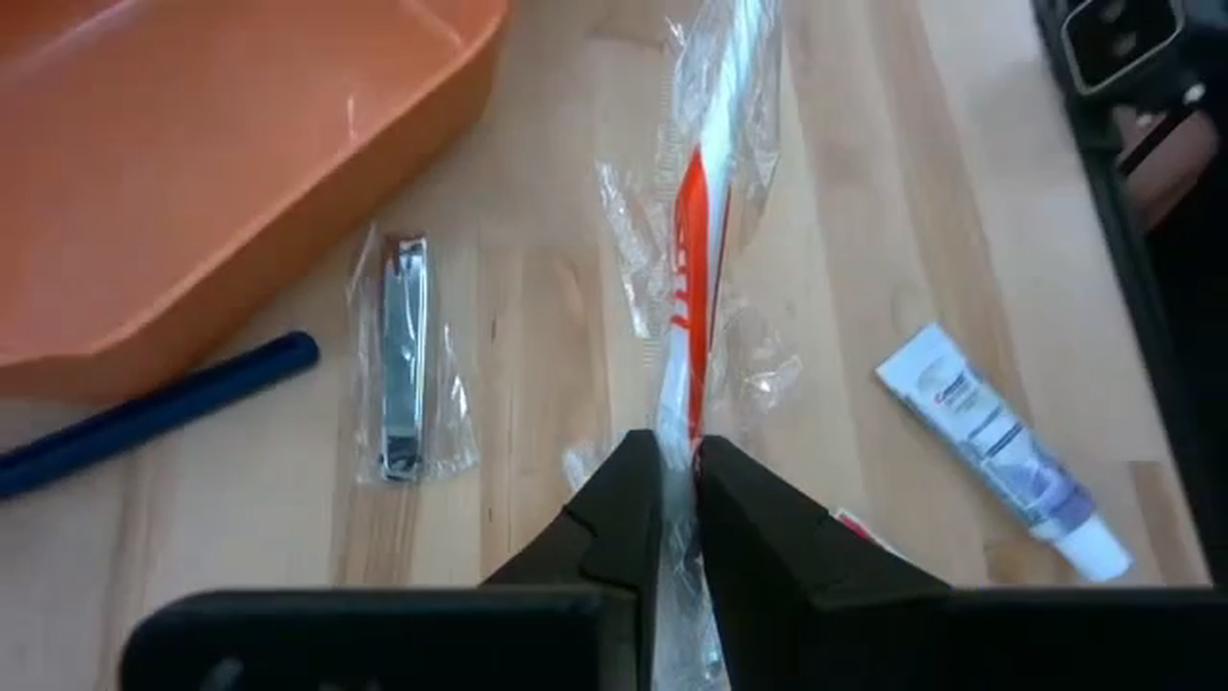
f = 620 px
With pixel x increasing to the right, is the image centre's x minus the bagged nail clipper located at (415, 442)'s x-coordinate negative or positive? -> positive
Which edge of the photo, left or right, is the bagged nail clipper farther from? -> right
